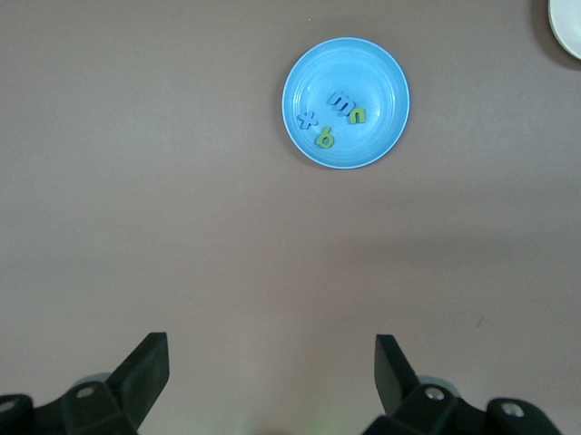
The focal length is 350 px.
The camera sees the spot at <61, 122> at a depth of 59 cm.
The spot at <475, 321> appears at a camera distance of 64 cm.
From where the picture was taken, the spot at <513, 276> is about 62 cm away.
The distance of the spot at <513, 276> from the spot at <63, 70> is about 85 cm.
